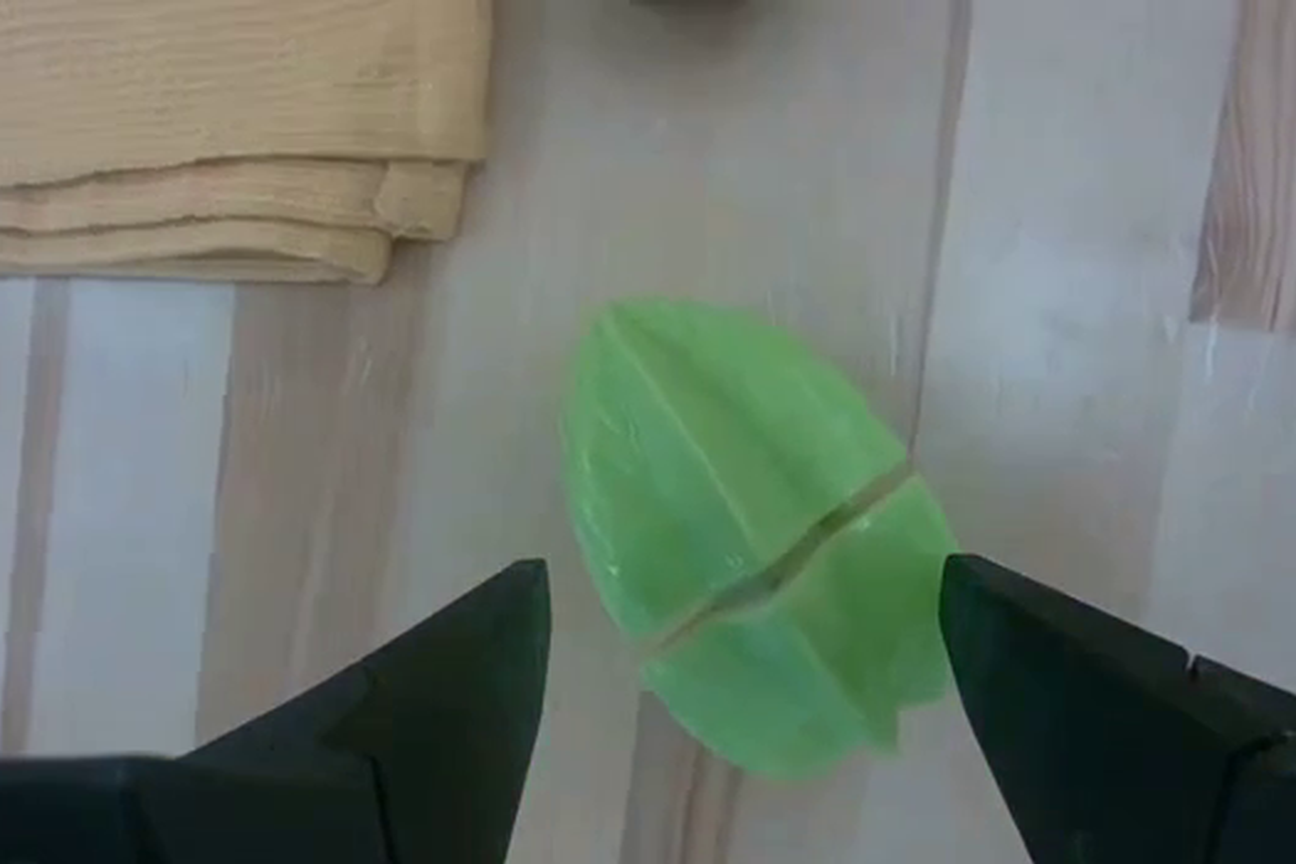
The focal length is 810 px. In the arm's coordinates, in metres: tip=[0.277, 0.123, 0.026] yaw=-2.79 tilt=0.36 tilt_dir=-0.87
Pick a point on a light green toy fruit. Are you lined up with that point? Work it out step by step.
Light green toy fruit: at (754, 509)
Going straight down, the gripper lands at: (749, 585)
Gap right in the image ~ 0.001 m
Gap up in the image ~ 0.010 m
Image right, in the arm's axes = (cos(yaw), sin(yaw)) = (cos(-2.79), sin(-2.79)) = (-0.939, -0.344)
Image up, in the arm's axes = (-sin(yaw), cos(yaw)) = (0.344, -0.939)
Move = gap right * image right + gap up * image up = 0.001 * (-0.939, -0.344) + 0.010 * (0.344, -0.939) = (0.003, -0.010) m
Goal = tip + move = (0.277, 0.123) + (0.003, -0.010) = (0.280, 0.113) m
Length of the move = sqrt(0.003**2 + (-0.010)**2) = 0.010 m
Lined up (within 0.02 m)? 0.010 < 0.02, so yes
